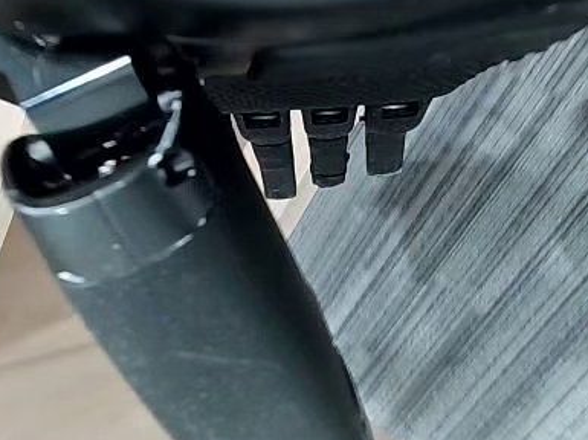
Operator: What's the camera's distance to the spot at (527,321)? Roughly is fine. Tell me briefly.
Robot: Looks like 57 centimeters.
Operator: distance camera the spot at (307,287)
Roughly is fine. Tell me briefly.
Robot: The spot at (307,287) sits about 8 centimeters away.
Operator: Compare the depth of the spot at (571,367) and the spot at (428,67); which is closer to the camera? Tell me briefly.
Robot: The spot at (428,67) is in front.
Operator: Say how far the spot at (312,49) is from the spot at (428,67). Roughly is fine. Tell me briefly.
Robot: 2 centimeters or so.
Operator: If I'm looking through this camera, how far away is the spot at (312,49)? Roughly is fine. Tell me briefly.
Robot: The spot at (312,49) sits about 6 centimeters away.
Operator: Which is closer: the spot at (442,72), the spot at (466,219)? Tell me briefly.
Robot: Closer: the spot at (442,72)
Operator: Distance of the spot at (466,219) relative to the spot at (307,287)? Roughly is fine. Tell me briefly.
Robot: They're about 56 centimeters apart.
